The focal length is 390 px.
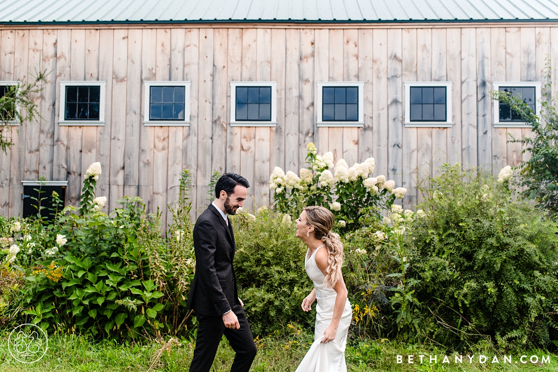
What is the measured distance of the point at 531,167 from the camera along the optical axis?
7.97 metres

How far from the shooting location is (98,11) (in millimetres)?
10000

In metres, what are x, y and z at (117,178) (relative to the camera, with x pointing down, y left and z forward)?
(-0.18, 3.80, 9.16)

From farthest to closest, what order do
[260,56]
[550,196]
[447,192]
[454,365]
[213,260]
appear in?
[260,56] > [550,196] > [447,192] > [454,365] > [213,260]

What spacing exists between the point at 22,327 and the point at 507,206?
6.38 m

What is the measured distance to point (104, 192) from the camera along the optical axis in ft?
30.0

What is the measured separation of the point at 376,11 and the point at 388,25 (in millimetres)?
848

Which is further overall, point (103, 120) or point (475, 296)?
point (103, 120)

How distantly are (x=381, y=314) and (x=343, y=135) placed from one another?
493 centimetres

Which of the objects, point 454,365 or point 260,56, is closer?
point 454,365

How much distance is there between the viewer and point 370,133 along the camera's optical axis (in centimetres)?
912

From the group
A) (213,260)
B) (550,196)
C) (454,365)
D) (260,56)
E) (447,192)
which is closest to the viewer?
(213,260)

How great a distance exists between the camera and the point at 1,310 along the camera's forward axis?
4914 millimetres

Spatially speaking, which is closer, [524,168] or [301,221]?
[301,221]

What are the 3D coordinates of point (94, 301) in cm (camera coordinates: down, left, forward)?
(142, 226, 477)

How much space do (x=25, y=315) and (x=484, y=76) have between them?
9993 mm

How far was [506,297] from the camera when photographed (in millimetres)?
4578

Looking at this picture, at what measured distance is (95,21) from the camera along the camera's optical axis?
9383 millimetres

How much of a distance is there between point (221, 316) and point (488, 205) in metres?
3.75

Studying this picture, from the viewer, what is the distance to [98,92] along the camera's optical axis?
941 centimetres

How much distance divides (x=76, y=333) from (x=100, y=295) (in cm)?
55

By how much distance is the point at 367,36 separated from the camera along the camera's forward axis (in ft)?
30.4

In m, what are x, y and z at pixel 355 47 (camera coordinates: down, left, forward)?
(-3.30, -1.81, 9.26)
